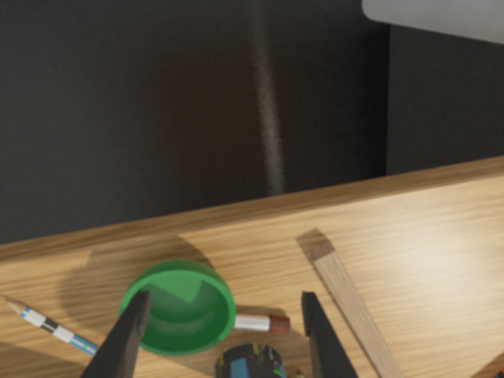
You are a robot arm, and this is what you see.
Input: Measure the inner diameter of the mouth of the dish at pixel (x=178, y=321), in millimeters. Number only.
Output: 80
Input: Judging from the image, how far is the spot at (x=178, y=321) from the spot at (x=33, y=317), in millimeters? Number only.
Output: 114
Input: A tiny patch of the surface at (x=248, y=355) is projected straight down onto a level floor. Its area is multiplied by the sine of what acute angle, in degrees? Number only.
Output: 0
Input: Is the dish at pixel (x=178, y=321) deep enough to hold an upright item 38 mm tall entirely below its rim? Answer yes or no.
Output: no
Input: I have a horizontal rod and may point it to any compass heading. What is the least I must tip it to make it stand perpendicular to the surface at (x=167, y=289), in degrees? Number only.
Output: 90
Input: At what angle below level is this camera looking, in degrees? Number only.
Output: 62
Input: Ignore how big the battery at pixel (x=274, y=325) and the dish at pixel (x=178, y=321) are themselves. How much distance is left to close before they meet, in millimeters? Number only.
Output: 8
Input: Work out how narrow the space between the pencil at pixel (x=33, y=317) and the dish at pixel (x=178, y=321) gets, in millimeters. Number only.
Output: 48
